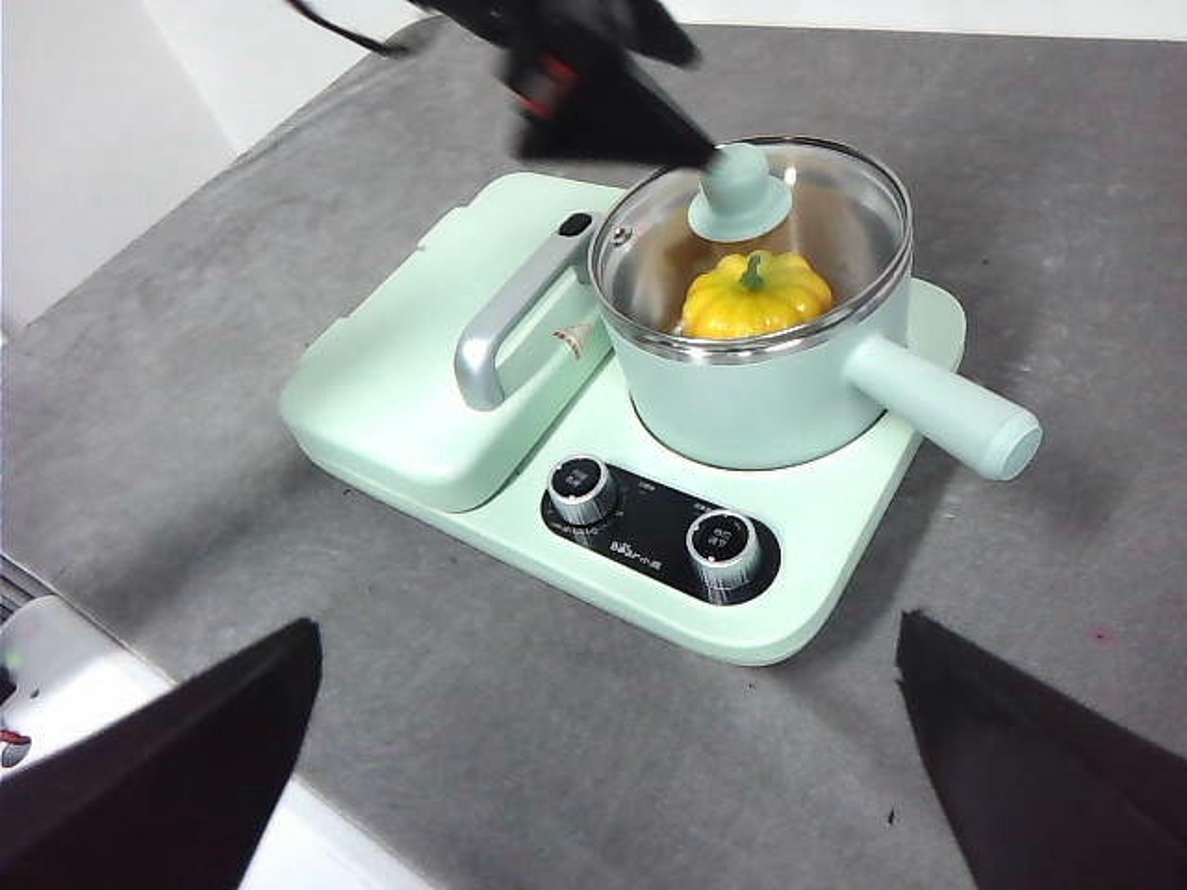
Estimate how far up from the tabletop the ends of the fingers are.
291 millimeters.
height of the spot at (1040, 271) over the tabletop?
0 millimeters.
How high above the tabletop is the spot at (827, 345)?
132 millimeters.
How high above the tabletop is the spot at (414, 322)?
87 millimeters.
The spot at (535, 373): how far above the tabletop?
85 millimeters.
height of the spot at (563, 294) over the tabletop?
101 millimeters.
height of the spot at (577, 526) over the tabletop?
56 millimeters.
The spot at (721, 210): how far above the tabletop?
168 millimeters.
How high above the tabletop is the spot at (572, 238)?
123 millimeters.
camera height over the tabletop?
402 millimeters.
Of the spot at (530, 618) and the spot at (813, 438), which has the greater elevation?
The spot at (813, 438).
